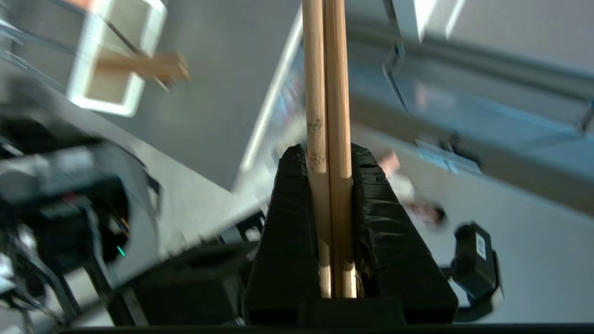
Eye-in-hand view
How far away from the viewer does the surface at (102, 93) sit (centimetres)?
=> approx. 42.5 cm
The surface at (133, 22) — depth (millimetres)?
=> approx. 420 mm
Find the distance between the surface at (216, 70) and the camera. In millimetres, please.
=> approx. 397 mm
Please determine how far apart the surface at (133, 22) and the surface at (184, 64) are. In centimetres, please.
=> approx. 9.8 cm
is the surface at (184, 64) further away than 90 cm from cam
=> no
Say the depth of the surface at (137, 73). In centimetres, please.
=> approx. 42.7 cm
